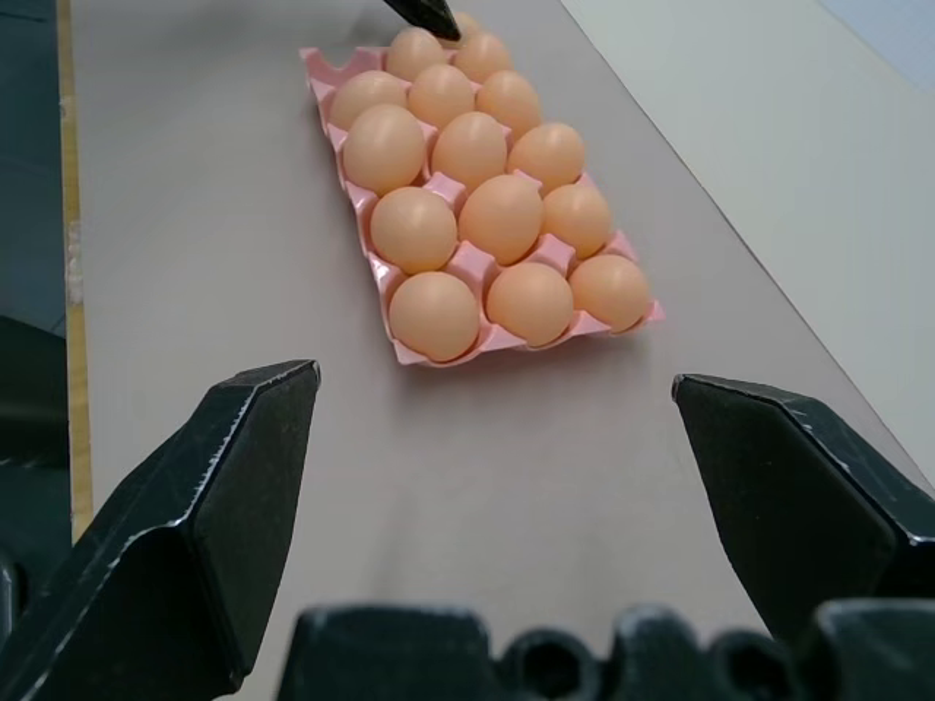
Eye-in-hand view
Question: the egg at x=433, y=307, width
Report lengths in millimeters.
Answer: 39 mm

